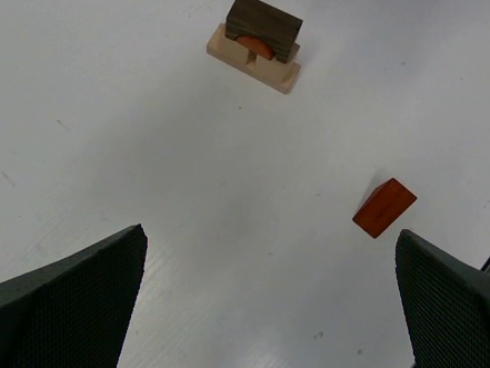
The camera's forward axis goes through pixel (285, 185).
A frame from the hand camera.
> pos of the wedge relative to cam, x right, y down, z forward, in cm
(9.1, 2.0, 40.1)
> where's the tower relative to the fingertips? xyz in cm, axes x right, y down, z forward
(-1.9, -14.2, 22.4)
